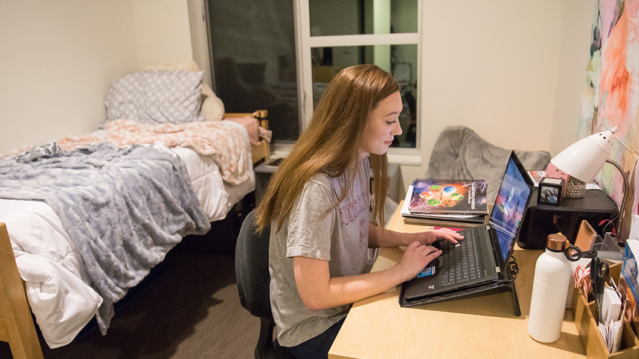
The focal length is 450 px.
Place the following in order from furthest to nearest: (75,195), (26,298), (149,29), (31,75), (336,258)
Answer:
(149,29) > (31,75) > (75,195) > (26,298) > (336,258)

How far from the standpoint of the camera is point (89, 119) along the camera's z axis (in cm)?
315

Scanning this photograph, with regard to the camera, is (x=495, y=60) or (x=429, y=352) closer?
(x=429, y=352)

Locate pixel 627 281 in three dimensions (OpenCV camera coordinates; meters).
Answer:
(0.55, 0.18, 0.80)

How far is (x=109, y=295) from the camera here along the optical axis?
1762mm

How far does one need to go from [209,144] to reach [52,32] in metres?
1.28

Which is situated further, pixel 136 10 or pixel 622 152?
pixel 136 10

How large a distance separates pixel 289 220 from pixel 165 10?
2908mm

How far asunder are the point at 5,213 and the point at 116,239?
0.42m

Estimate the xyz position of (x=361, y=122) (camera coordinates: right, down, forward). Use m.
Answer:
(0.10, -0.13, 1.06)

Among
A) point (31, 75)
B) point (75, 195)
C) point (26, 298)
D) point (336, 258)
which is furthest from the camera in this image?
point (31, 75)

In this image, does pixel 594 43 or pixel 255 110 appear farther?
pixel 255 110

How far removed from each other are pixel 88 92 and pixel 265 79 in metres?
1.24

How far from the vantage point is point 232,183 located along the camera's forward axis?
2.76m

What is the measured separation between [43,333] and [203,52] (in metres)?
2.51

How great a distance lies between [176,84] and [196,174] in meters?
0.95

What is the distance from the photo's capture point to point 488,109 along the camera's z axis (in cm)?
279

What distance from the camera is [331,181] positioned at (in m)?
1.05

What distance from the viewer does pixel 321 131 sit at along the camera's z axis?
108 cm

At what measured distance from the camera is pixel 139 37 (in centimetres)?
352

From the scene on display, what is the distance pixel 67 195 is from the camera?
1762 mm

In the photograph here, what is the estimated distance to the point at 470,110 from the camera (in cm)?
283

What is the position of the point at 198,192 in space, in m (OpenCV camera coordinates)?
(-0.67, 0.07, 2.49)
